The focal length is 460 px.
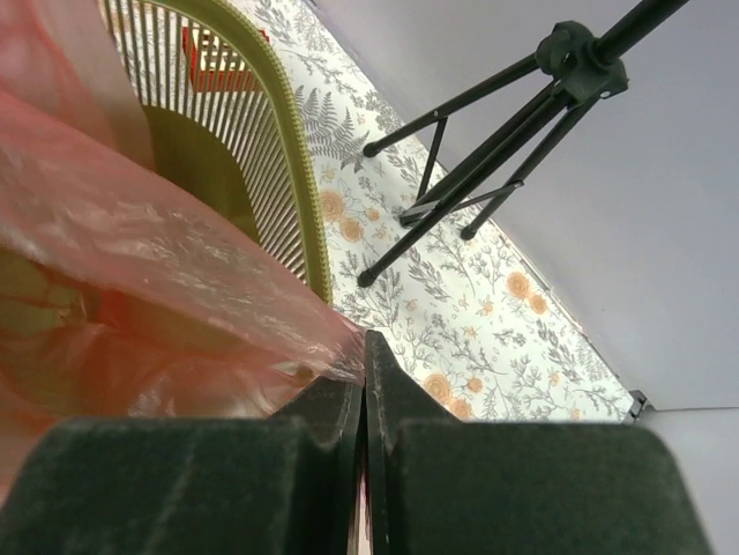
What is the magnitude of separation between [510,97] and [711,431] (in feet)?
1.656

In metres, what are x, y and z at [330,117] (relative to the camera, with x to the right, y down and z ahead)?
(-0.052, -0.217, 0.597)

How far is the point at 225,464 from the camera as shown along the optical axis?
32 mm

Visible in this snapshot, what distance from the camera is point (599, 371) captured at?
663 millimetres

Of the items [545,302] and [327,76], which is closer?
[327,76]

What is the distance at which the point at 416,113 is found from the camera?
0.636 m

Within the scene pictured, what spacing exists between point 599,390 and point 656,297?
161 millimetres

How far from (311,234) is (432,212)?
239 millimetres

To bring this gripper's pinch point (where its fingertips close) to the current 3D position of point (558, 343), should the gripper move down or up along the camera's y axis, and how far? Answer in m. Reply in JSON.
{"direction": "down", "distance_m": 0.068}

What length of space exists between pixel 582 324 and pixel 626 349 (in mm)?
69

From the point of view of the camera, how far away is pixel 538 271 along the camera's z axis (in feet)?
2.191

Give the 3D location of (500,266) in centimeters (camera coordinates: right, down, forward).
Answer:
(18.5, -2.3, 64.2)

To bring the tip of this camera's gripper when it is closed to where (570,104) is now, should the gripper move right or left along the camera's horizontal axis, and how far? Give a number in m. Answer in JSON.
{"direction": "right", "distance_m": 0.143}

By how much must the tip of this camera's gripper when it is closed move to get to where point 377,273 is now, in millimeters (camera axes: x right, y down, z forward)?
(9, -30, 374)

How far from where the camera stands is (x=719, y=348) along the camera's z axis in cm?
55.6

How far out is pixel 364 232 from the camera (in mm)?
571

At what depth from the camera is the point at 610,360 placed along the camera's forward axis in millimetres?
679

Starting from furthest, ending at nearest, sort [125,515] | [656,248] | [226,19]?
1. [656,248]
2. [226,19]
3. [125,515]

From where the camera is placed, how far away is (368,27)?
599 mm

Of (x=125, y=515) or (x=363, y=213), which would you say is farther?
(x=363, y=213)

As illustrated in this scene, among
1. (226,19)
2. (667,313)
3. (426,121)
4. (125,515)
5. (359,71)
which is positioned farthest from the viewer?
(359,71)

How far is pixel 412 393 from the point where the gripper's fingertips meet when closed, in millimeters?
58

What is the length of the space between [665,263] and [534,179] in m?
0.186

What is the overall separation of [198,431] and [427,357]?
1.770 feet

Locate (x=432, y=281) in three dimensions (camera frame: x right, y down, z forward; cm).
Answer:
(8.1, -0.1, 59.1)

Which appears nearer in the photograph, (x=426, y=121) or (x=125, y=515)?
(x=125, y=515)

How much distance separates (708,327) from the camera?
1.808 ft
